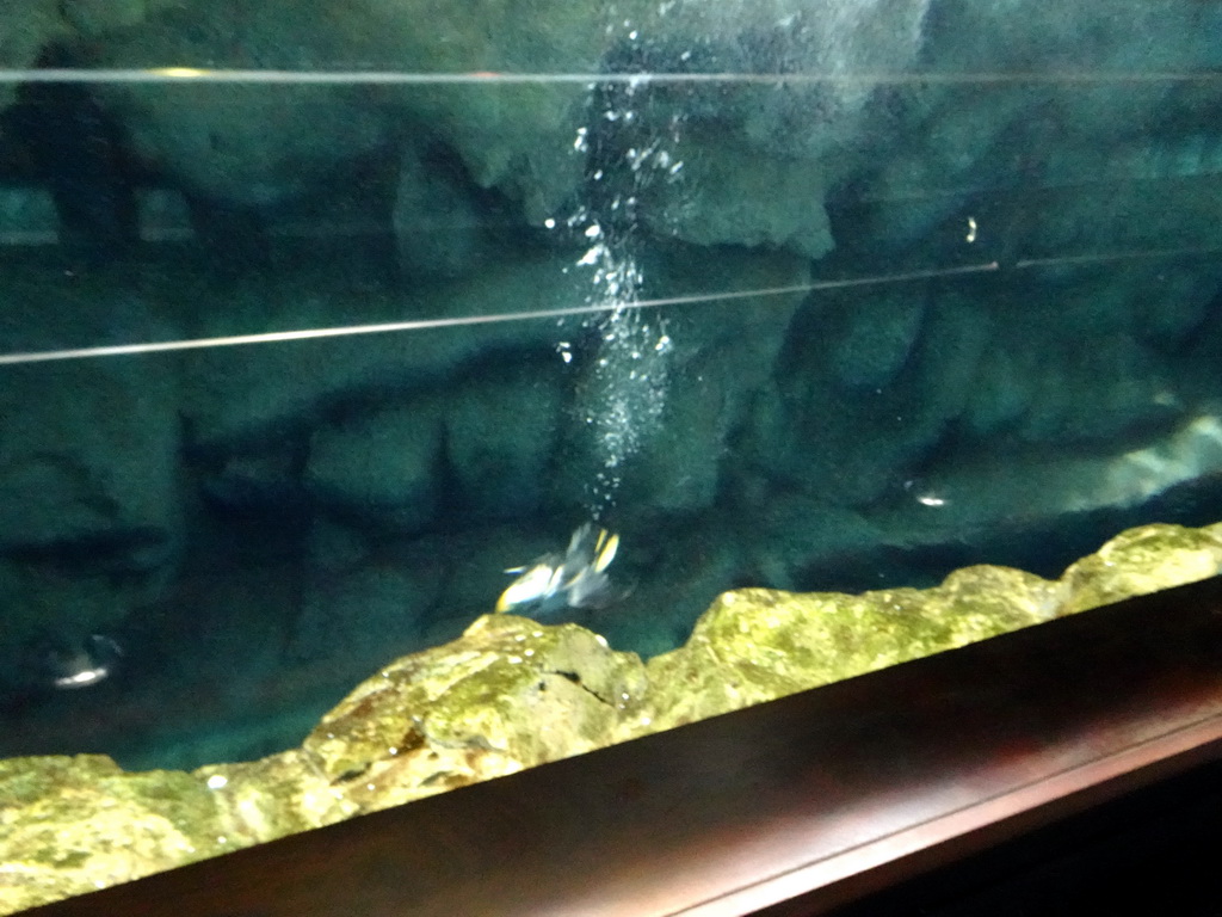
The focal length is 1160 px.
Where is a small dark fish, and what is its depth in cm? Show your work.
Pixel: (84, 663)
Opposite edges: (51, 677), (119, 648)
Apparent size = √((119 − 51)² + (677 − 648)²) = 74 px
True size ≈ 17.0 cm
Distance from the camera = focal length × true size / apparent size = 1160 × 17.0 / 74 = 266.5 cm
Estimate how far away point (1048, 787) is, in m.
1.755
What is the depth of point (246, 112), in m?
2.415
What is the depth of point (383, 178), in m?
2.562
